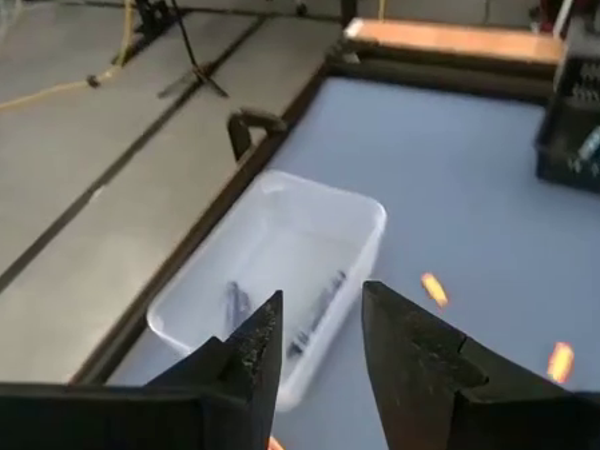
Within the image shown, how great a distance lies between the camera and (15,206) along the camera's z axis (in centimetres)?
187.0

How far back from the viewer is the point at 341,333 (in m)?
0.365

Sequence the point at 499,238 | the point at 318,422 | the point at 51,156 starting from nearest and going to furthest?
the point at 318,422, the point at 499,238, the point at 51,156

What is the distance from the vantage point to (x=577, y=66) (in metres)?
0.483

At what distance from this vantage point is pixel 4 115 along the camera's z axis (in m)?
2.409

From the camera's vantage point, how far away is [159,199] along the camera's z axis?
1.774 meters

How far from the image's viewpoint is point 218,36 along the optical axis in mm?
2668

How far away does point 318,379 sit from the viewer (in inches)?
13.43

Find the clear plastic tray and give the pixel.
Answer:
(362, 219)

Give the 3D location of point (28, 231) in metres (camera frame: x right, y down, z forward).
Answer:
(-1.140, 0.028, 1.754)

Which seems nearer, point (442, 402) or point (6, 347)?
point (442, 402)

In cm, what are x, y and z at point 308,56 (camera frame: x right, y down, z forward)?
(4.1, -90.6, 235.0)

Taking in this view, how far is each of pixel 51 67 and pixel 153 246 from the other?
6.165ft

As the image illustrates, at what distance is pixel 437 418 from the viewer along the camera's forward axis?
0.069 metres

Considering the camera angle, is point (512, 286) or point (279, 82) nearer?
point (512, 286)

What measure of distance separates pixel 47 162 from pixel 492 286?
2220 millimetres

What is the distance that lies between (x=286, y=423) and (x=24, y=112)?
2.722 m

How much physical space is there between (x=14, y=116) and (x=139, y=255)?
1.491 m
